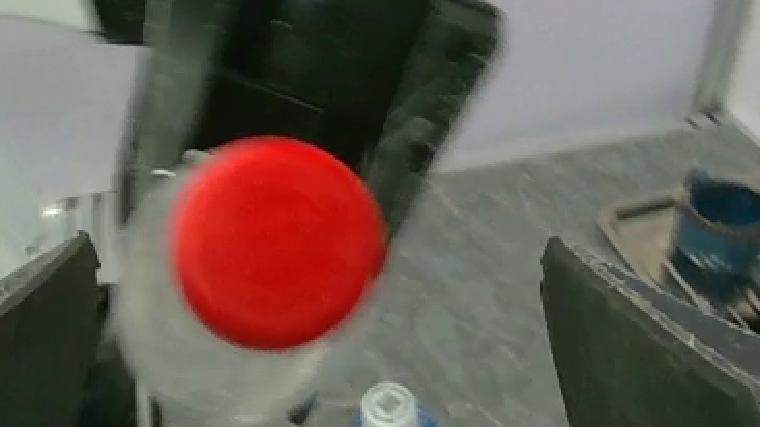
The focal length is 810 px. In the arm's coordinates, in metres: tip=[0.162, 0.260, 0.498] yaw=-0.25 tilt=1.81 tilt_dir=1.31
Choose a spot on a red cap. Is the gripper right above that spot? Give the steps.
Red cap: at (280, 239)
Where the gripper would land: below the image
Offset right in the image ~ -0.004 m
Offset up in the image ~ -0.024 m, after correcting for the viewing angle (in raw pixels, the point is above the landing spot)
Image right, in the arm's axes = (cos(yaw), sin(yaw)) = (cos(-0.25), sin(-0.25)) = (0.969, -0.247)
Image up, in the arm's axes = (-sin(yaw), cos(yaw)) = (0.247, 0.969)
Move = offset right * image right + offset up * image up = -0.004 * (0.969, -0.247) + (-0.024) * (0.247, 0.969) = (-0.010, -0.022) m
Goal = tip + move = (0.162, 0.260) + (-0.010, -0.022) = (0.152, 0.238) m
Length of the move = sqrt((-0.010)**2 + (-0.022)**2) = 0.024 m
Lined up (within 0.02 m)? 0.024 >= 0.02, so no
